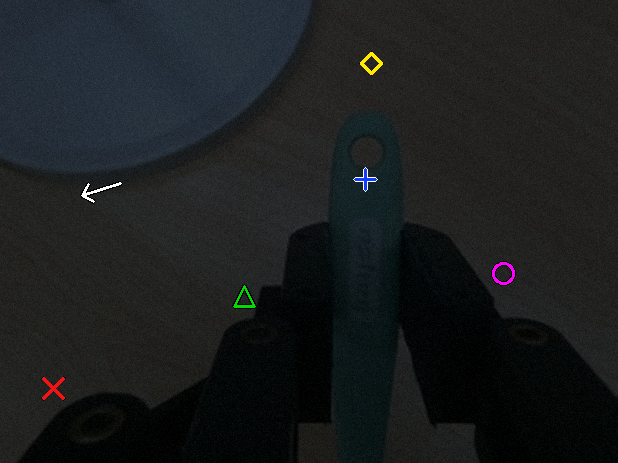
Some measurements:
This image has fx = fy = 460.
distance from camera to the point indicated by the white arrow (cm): 21.8
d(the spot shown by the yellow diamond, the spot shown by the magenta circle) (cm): 11.9
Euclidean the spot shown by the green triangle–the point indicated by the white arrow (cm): 9.3
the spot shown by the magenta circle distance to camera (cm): 19.0
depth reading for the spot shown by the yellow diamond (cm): 22.5
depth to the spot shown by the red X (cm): 19.3
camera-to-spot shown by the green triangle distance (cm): 19.7
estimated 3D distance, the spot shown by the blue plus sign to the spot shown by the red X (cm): 17.3
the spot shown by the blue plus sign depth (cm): 9.3
